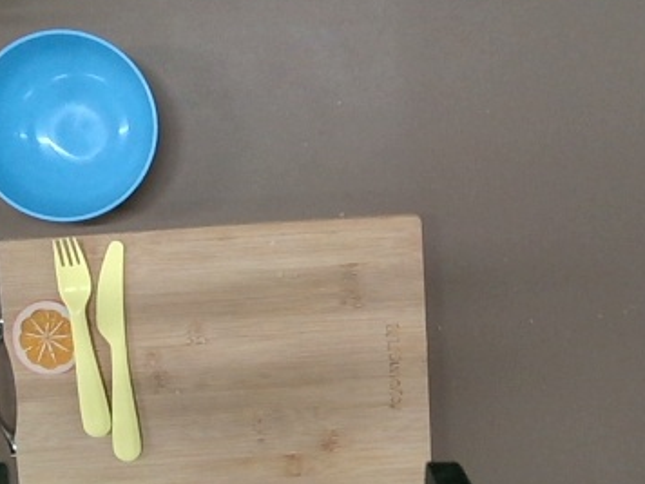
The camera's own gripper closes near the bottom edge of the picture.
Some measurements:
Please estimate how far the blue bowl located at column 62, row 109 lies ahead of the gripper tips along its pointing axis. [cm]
approximately 37.8 centimeters
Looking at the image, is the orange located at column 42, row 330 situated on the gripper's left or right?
left
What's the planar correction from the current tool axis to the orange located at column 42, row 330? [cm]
left: 16.1 centimeters / down: 6.2 centimeters
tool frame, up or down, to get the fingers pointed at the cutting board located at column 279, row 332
down
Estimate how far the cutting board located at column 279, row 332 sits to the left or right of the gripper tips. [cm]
right: 2.3 centimeters
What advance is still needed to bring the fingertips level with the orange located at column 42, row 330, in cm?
approximately 37.5 centimeters
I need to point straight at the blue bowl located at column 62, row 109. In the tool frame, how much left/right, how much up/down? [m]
left: 0.142 meters / up: 0.108 meters
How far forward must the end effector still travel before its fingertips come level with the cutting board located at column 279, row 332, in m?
approximately 0.378 meters
